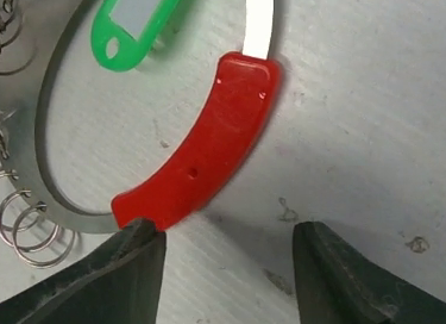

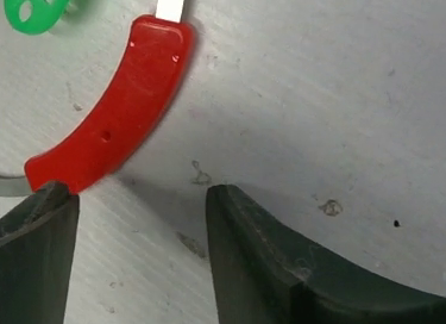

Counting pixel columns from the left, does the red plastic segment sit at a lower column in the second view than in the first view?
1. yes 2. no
1

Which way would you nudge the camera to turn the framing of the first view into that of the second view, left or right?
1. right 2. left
1

